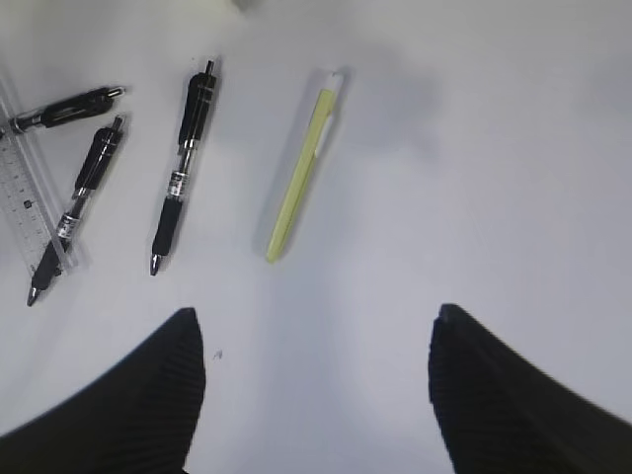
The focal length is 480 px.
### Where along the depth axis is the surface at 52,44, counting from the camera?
Close to 13.1 in.

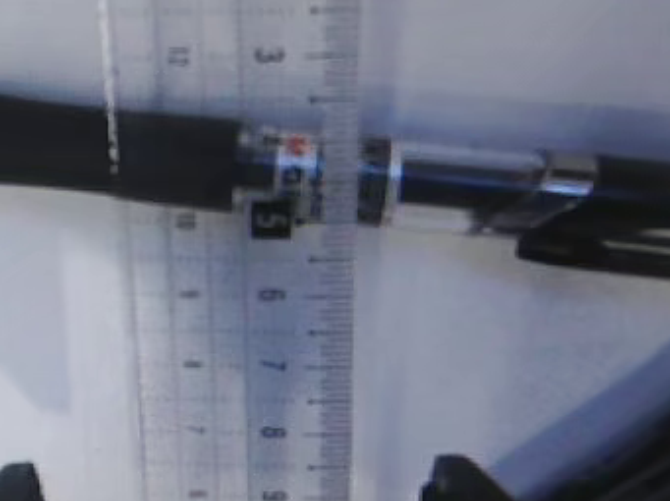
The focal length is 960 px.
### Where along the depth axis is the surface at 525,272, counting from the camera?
Close to 5.3 in.

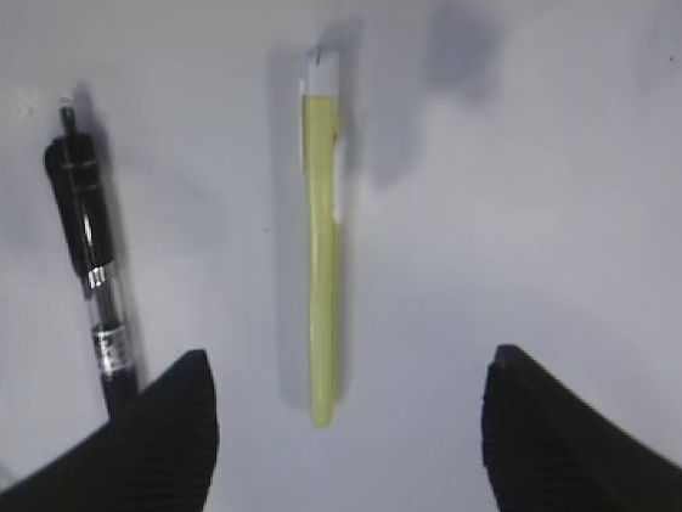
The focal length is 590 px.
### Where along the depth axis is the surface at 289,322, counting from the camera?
Close to 8.4 in.

